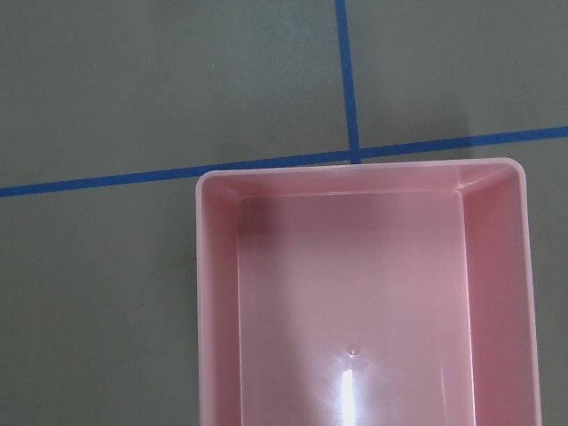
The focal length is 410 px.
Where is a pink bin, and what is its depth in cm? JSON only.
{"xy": [355, 293], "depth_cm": 40.2}
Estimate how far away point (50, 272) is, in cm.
43.5
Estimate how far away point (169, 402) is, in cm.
41.6
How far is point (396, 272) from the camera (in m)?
0.400
